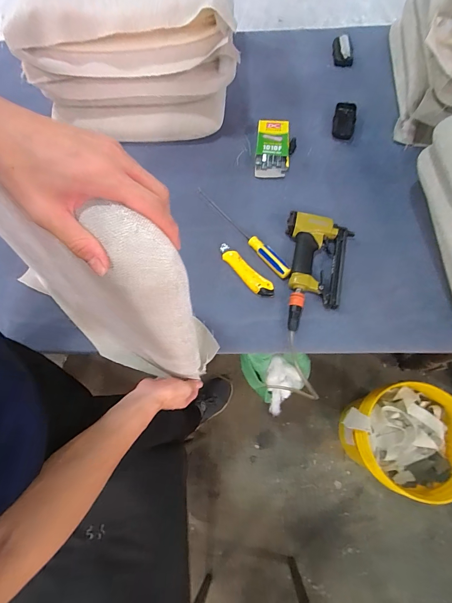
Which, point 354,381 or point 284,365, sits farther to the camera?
point 354,381

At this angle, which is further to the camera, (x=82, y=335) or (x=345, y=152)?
(x=345, y=152)

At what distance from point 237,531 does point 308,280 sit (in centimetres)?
106.7

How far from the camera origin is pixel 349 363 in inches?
54.28

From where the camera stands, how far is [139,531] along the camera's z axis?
0.804 meters

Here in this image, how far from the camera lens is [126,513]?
815 millimetres

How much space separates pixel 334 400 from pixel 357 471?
272mm

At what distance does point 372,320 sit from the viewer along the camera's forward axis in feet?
1.998

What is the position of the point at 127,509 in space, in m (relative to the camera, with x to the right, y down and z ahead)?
(-0.262, 0.550, 0.816)

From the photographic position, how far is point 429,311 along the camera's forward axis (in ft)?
2.014

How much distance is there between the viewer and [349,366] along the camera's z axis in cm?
137.1

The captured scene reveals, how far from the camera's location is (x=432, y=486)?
3.076ft

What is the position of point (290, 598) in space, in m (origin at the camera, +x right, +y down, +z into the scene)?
(0.222, 1.026, 1.063)

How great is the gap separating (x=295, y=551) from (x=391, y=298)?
1057mm

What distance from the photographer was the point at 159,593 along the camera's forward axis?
2.476 ft

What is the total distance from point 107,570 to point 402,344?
89.2 centimetres

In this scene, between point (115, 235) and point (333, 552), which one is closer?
point (115, 235)

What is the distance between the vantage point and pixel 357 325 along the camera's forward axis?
61.3 cm

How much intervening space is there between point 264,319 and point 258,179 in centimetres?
35.6

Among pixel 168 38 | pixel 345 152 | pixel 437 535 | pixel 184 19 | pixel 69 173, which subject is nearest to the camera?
pixel 69 173

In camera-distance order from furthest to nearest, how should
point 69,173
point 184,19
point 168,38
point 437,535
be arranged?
point 437,535 > point 168,38 > point 184,19 > point 69,173

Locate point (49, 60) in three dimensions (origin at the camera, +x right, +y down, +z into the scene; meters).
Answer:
(-0.371, -0.507, 0.648)

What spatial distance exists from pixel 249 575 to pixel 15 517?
116.3cm
